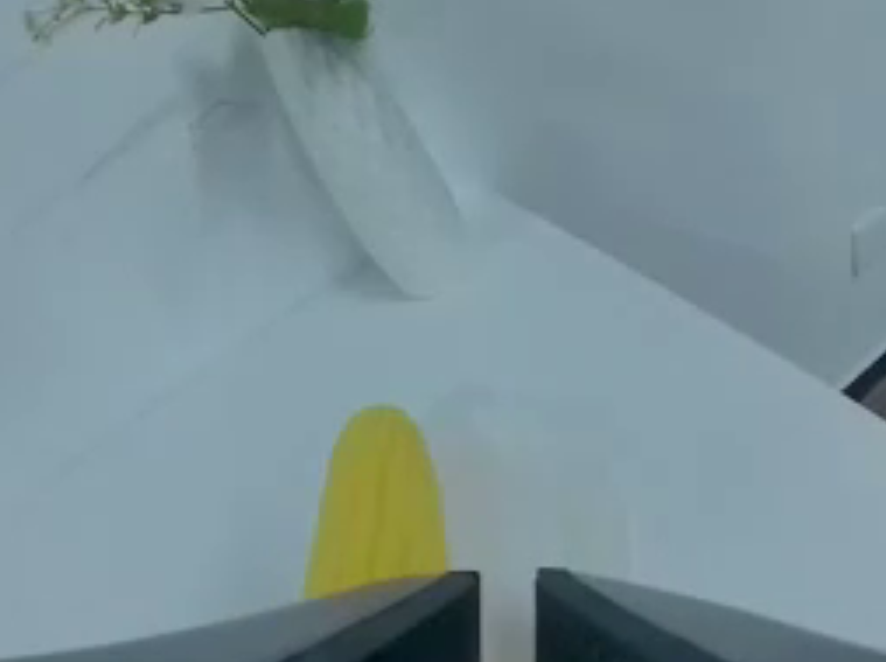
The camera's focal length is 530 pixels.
how long is the thing, the vase at (362, 180)
(in inches) No need to be exact. Reply in plain English.
Around 8in, longest side.

